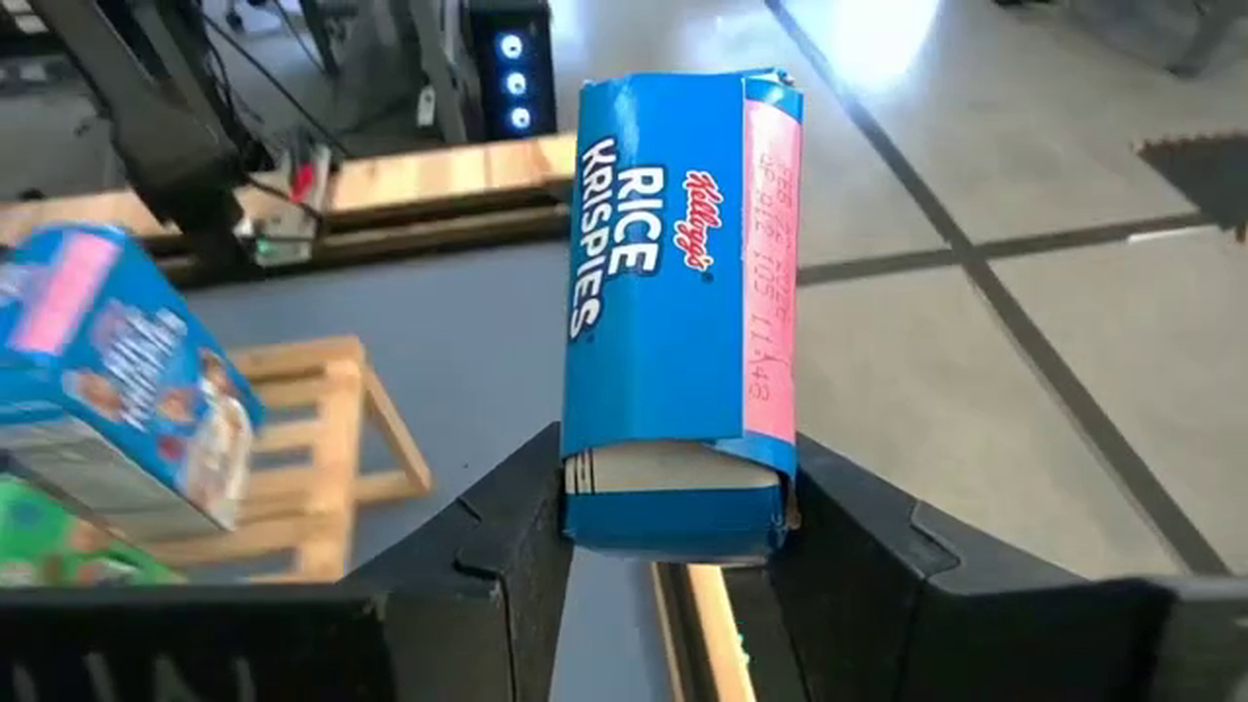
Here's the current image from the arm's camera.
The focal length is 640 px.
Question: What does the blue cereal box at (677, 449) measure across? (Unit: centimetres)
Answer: Somewhere near 3.4 centimetres.

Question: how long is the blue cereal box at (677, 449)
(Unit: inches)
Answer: It measures roughly 2.9 inches.

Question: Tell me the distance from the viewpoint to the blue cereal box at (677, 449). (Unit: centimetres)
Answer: Around 8.9 centimetres.

